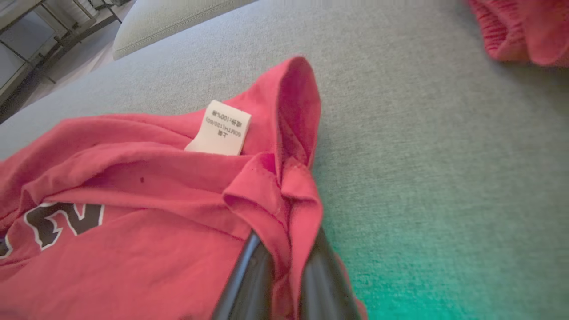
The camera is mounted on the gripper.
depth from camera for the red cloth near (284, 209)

The camera is 9 cm from the red cloth near (284, 209).

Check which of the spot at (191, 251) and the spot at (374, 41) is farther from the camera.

It would be the spot at (374, 41).

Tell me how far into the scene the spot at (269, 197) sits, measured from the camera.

It's roughly 9 cm from the lens.

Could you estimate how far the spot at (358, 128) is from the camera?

12 cm.

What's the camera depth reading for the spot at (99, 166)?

The depth is 13 cm.

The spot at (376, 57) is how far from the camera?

About 14 cm.

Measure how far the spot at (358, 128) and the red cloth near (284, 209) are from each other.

~6 cm

